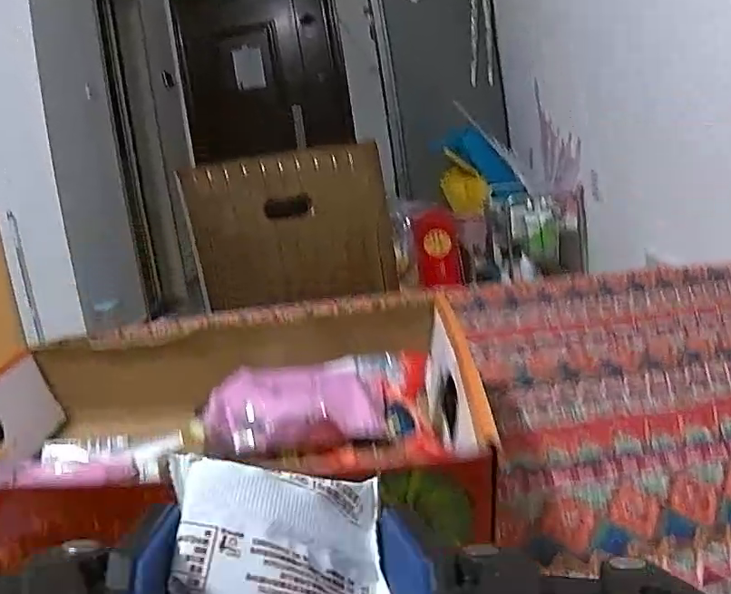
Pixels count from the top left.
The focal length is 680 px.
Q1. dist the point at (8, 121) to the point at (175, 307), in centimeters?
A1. 166.5 cm

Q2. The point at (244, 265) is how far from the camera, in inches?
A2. 48.3 in

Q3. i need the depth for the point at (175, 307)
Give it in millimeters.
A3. 3925 mm

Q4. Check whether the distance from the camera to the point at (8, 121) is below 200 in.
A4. yes

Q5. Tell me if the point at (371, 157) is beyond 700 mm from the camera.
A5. yes

